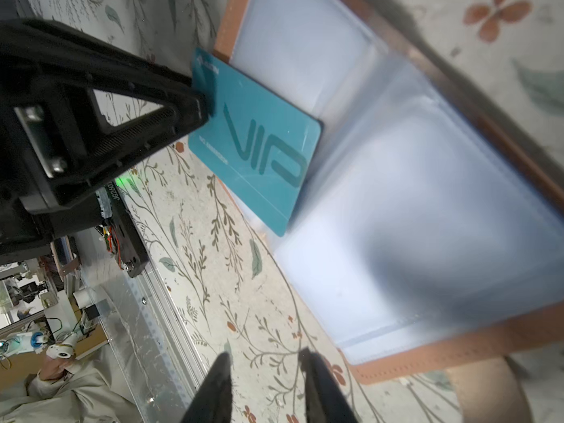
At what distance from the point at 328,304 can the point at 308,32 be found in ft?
0.351

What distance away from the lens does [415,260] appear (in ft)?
0.320

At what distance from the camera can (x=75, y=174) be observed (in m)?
0.117

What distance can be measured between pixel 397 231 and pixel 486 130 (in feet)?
0.125

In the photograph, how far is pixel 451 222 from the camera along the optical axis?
0.289ft

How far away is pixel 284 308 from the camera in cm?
16.2

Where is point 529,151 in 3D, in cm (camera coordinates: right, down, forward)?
(6.5, -1.5, 7.5)

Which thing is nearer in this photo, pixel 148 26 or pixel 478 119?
pixel 478 119

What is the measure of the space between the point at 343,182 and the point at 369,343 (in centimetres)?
6.8

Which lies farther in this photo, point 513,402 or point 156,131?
point 156,131

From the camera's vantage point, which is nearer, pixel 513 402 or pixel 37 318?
pixel 513 402

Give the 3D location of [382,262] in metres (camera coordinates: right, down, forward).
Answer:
(0.038, 0.018, 0.106)

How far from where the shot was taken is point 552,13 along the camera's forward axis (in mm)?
66

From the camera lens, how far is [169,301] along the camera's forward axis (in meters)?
0.296

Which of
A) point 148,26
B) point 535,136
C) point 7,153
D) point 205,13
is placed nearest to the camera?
point 535,136

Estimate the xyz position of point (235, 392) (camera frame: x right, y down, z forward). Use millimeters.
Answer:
(-43, 153, 243)

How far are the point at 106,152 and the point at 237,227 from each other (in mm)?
79

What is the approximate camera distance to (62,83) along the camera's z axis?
105 mm

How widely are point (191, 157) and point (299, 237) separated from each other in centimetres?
10.1

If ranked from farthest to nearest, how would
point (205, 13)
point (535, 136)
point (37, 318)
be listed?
point (37, 318)
point (205, 13)
point (535, 136)

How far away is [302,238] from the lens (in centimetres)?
12.7

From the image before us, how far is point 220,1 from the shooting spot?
5.11 inches

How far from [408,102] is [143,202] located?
0.250 m
